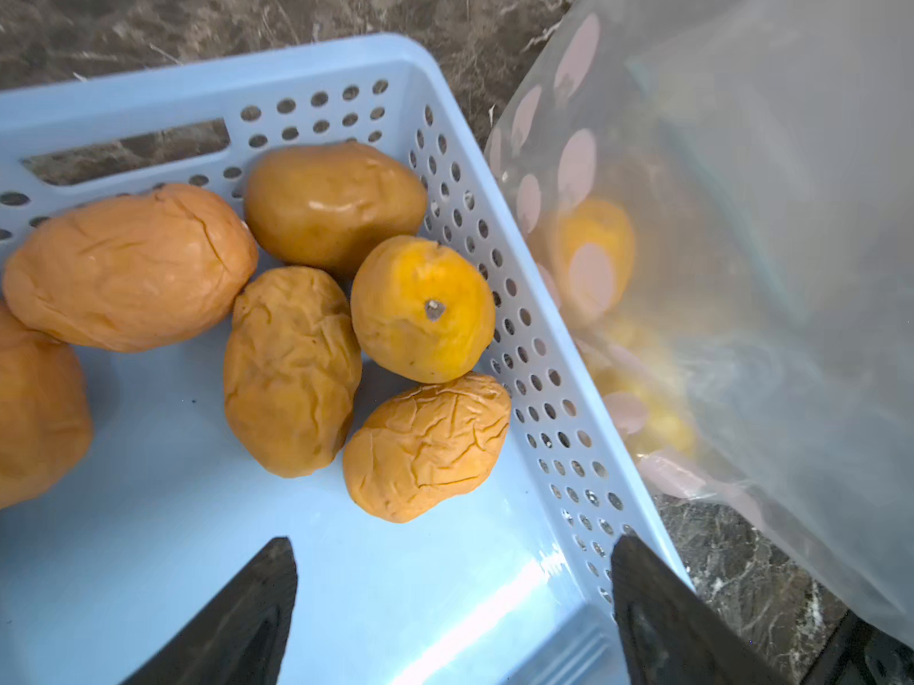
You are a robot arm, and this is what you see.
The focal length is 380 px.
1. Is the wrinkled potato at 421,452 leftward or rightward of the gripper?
left
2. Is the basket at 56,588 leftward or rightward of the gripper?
left
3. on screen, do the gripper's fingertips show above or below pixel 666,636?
above
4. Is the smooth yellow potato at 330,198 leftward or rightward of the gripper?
left
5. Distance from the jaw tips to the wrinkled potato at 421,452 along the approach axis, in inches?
around 3 inches
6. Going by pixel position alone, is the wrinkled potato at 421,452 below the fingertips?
no
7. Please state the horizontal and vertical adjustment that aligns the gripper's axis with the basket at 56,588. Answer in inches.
left 7 inches / down 3 inches
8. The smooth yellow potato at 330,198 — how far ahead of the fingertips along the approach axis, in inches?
around 5 inches
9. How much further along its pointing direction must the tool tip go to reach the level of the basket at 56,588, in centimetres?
around 4 centimetres
